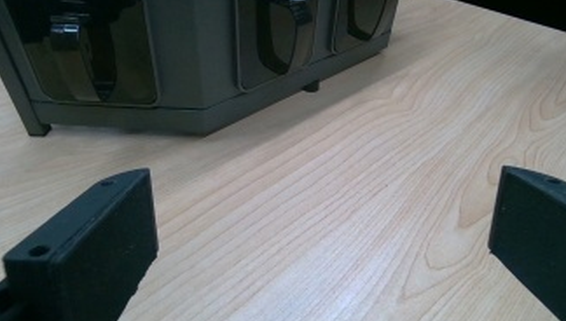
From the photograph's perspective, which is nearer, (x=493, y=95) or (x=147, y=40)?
(x=147, y=40)

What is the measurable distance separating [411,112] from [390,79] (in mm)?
71

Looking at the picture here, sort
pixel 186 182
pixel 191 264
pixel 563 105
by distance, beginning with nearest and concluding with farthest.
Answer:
pixel 191 264 < pixel 186 182 < pixel 563 105

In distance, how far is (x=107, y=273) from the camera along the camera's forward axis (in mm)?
74

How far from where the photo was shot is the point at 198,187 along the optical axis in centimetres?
29.9

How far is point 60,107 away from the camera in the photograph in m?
0.318

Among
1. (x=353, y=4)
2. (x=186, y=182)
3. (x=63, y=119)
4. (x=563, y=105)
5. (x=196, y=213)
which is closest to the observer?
(x=196, y=213)

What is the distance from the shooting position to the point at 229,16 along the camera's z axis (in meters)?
0.292

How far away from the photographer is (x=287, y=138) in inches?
13.89

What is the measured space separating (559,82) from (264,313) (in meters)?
0.462

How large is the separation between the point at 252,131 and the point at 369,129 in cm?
11.3

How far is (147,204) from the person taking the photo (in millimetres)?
93

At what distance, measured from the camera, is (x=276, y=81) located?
0.375 meters

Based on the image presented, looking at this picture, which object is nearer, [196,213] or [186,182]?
[196,213]

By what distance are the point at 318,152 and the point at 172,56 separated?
14.6cm

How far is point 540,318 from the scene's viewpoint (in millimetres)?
226

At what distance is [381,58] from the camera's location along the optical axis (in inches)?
19.29

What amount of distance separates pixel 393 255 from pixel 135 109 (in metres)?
0.237

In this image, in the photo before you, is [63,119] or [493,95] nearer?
[63,119]

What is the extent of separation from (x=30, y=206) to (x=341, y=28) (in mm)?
325

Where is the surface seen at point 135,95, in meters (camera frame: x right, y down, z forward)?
(-0.120, -0.053, 0.309)

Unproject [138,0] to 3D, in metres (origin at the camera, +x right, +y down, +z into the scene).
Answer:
(-0.099, -0.110, 0.260)

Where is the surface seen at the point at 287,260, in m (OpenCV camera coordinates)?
(0.003, 0.066, 0.251)
